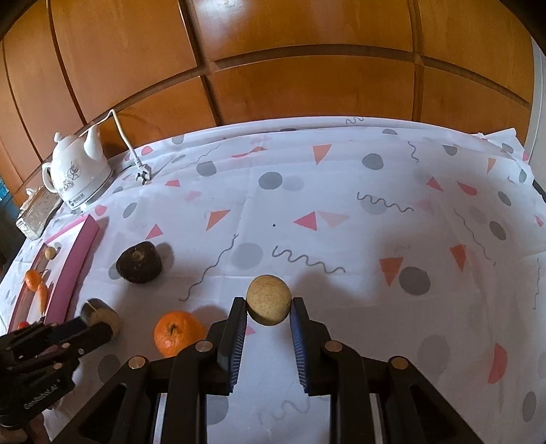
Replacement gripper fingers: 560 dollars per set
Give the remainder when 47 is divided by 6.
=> Five
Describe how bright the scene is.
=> Well lit
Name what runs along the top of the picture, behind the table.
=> Brown wooden panelling
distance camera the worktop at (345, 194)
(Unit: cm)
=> 24.9 centimetres or so.
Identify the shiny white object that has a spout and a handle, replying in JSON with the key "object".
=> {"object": "teapot"}
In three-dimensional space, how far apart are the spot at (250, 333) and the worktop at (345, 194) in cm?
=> Best guess: 18.2 centimetres.
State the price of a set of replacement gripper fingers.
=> A set of replacement gripper fingers costs 560 dollars.
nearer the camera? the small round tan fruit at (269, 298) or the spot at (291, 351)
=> Closer: the small round tan fruit at (269, 298)
